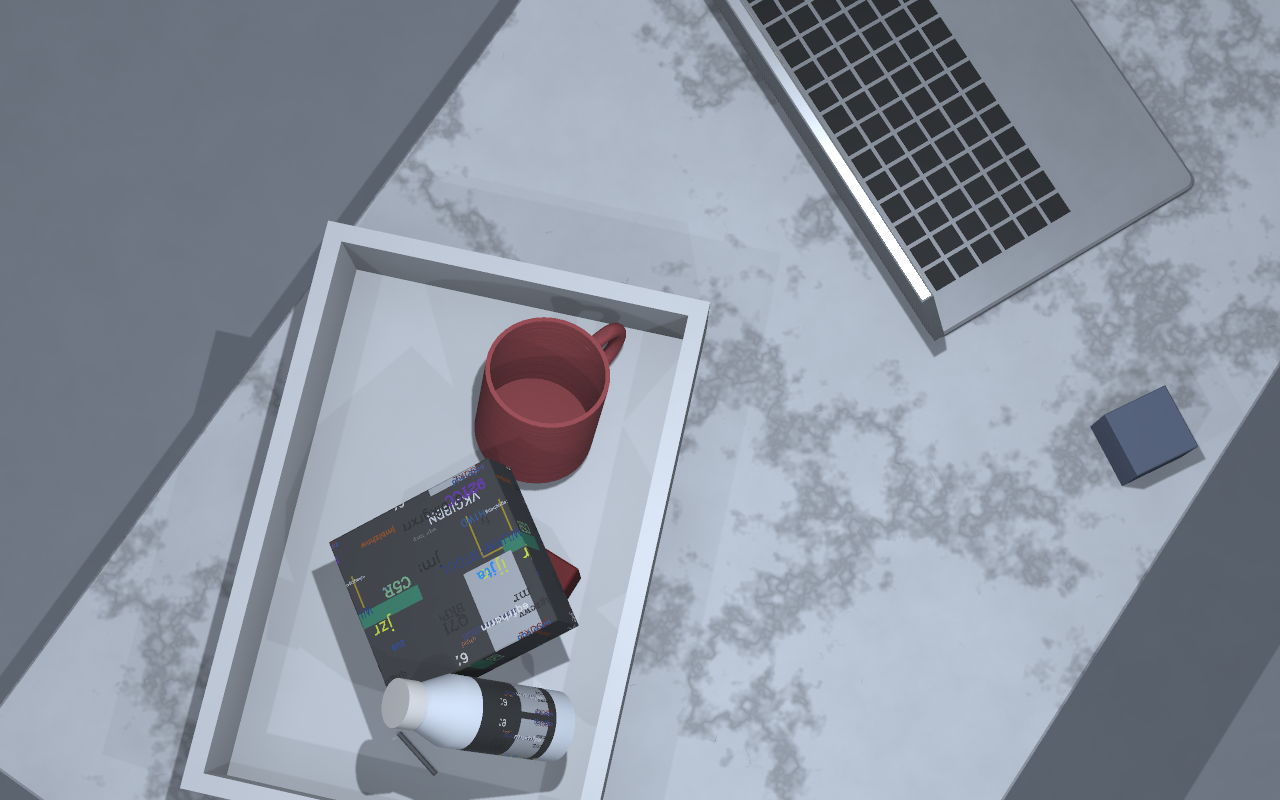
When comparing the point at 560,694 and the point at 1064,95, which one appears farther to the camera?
the point at 1064,95

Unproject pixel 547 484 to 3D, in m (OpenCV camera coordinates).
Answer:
(-0.063, 0.058, 1.379)

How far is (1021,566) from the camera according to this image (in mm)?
1369

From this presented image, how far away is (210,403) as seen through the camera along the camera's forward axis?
2.235 meters

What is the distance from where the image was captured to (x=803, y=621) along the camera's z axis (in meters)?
1.362

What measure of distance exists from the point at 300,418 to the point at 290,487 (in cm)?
5.0

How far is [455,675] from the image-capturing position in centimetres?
123.1

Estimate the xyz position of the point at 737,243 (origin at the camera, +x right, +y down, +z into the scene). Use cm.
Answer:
(6.8, -11.0, 141.5)

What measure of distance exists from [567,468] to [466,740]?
212mm

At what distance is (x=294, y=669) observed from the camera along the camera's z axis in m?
1.355

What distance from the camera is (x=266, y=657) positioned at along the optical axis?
1.356 m

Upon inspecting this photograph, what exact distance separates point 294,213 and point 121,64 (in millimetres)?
271

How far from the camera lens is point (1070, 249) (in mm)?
1400

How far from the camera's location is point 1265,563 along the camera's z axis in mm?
2195

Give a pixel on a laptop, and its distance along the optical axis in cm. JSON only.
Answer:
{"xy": [964, 136], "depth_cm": 141.6}

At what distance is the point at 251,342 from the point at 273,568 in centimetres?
93.7

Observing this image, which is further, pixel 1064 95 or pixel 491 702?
pixel 1064 95

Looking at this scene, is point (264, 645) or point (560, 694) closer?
point (560, 694)
